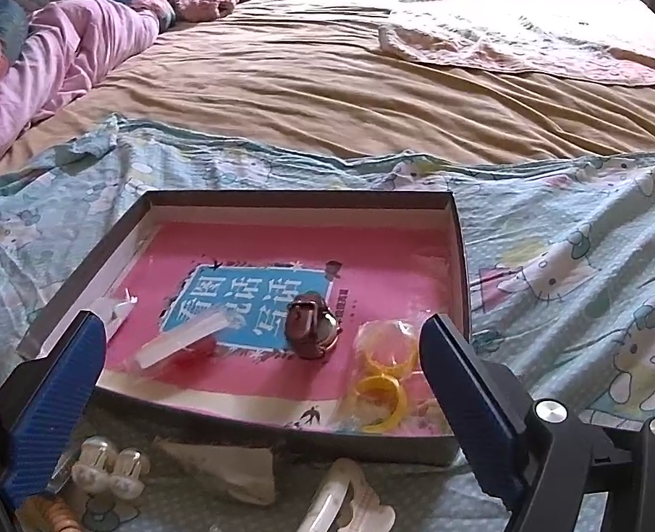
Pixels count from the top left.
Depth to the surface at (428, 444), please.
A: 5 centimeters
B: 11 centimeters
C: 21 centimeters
C

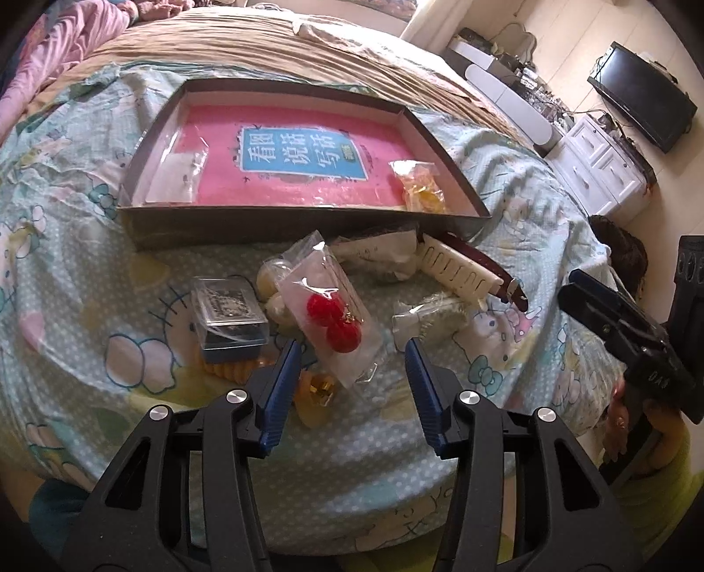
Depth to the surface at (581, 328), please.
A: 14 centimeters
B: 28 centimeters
B

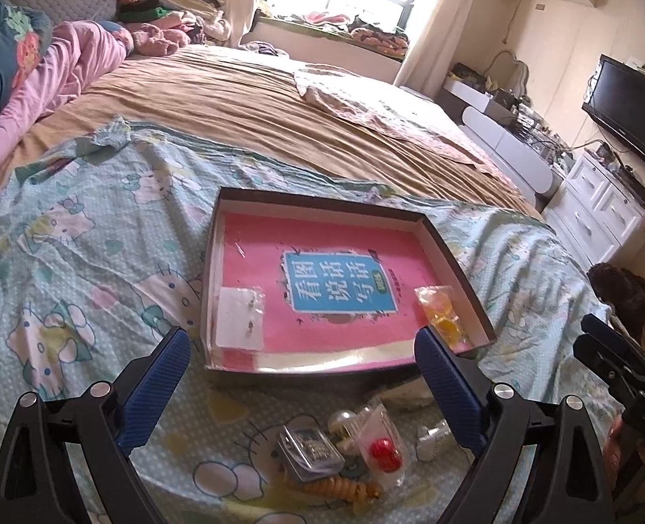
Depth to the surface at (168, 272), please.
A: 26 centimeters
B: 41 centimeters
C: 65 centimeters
A

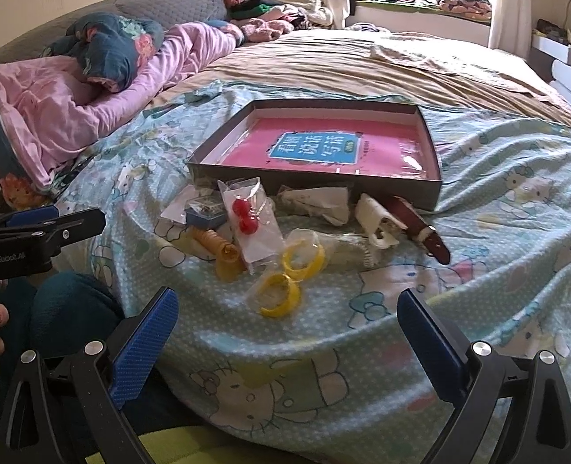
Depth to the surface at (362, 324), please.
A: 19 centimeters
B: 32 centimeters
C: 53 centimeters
A

